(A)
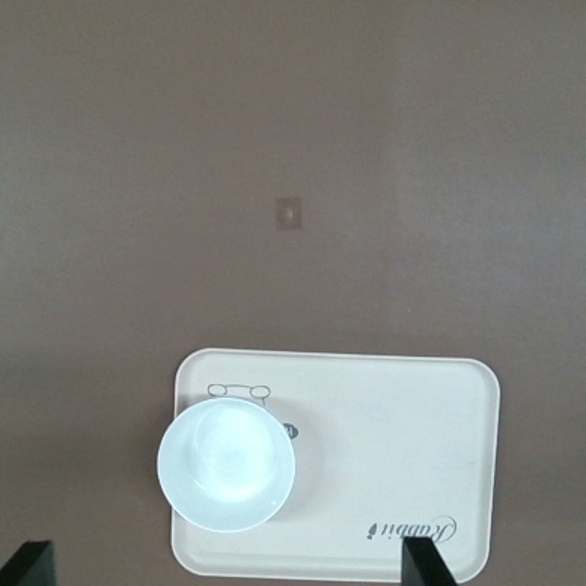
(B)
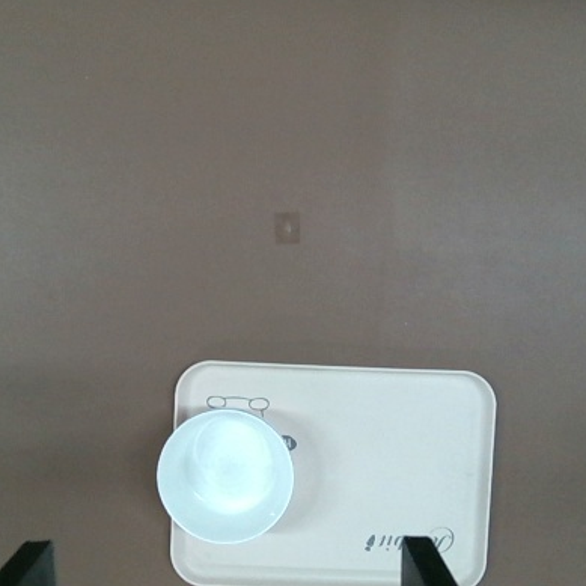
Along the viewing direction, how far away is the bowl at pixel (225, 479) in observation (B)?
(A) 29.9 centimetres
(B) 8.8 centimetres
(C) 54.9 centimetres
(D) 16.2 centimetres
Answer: C
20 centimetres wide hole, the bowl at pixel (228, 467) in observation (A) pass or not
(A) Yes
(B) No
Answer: A
